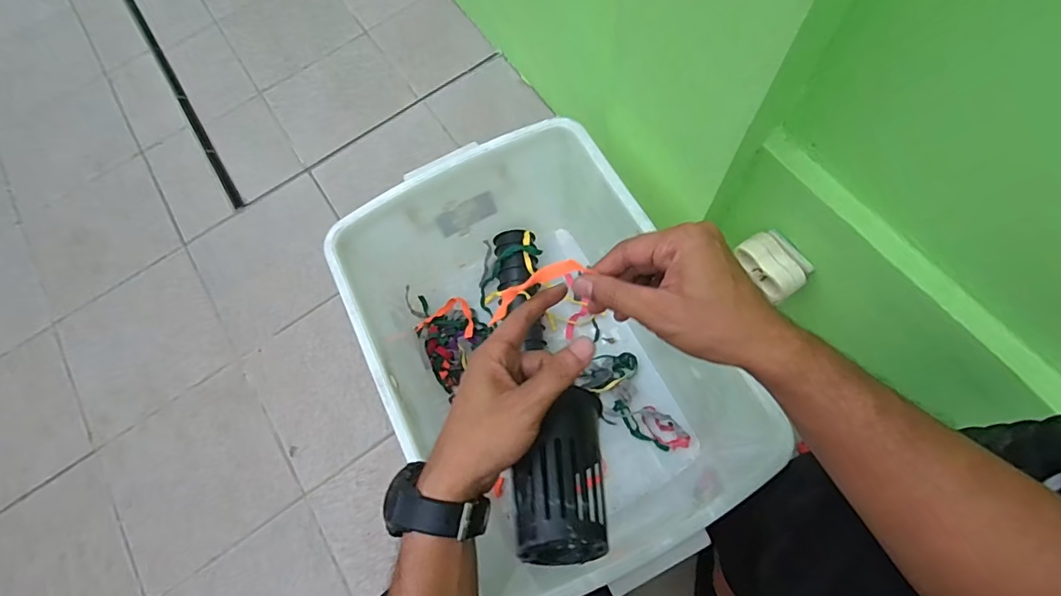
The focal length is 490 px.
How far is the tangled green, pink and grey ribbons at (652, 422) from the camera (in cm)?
81.7
